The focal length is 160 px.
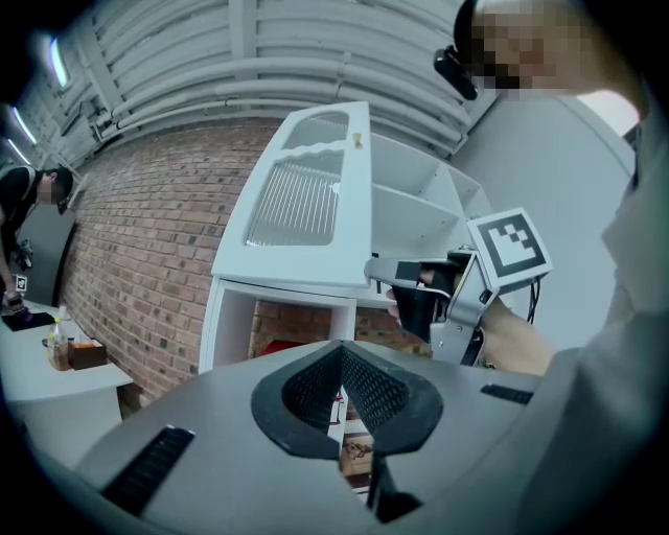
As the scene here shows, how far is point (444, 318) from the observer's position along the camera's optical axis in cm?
16.7

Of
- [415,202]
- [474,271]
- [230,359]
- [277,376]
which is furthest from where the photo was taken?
[415,202]

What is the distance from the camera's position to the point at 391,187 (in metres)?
0.744

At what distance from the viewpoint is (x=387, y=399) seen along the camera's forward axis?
0.064m

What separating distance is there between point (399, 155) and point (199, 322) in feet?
3.537

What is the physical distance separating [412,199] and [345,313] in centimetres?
39.7

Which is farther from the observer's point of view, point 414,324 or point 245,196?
point 245,196

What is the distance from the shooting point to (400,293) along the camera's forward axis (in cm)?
20.1

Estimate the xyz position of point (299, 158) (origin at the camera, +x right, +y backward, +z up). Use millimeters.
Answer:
(-101, -378, 295)

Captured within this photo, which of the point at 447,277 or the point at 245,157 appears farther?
the point at 245,157

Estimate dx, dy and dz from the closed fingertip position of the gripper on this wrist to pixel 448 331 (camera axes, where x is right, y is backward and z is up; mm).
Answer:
(96, -12, -8)

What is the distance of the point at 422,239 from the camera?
25.37 inches

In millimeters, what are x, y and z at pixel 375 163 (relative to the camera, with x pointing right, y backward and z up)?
(179, -635, 467)

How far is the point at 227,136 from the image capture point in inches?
30.45

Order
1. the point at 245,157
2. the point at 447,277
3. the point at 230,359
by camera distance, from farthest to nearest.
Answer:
the point at 245,157 → the point at 230,359 → the point at 447,277

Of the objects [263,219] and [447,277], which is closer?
[447,277]

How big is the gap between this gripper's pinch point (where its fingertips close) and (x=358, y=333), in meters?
0.529

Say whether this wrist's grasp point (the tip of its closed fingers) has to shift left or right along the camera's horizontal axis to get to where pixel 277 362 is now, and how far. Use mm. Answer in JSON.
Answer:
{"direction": "left", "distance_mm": 42}

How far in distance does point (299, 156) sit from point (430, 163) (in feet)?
1.945

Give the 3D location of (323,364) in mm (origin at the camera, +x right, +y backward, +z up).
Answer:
(-8, -86, -59)

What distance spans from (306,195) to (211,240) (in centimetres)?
52.5

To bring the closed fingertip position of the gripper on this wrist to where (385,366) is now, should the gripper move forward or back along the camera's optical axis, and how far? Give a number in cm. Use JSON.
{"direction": "back", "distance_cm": 3.7}

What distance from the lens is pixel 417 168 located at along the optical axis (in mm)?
624

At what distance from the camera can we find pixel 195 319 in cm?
48.0

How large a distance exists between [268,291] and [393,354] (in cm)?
26.1

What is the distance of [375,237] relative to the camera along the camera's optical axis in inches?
25.35

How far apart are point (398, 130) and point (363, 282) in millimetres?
1461
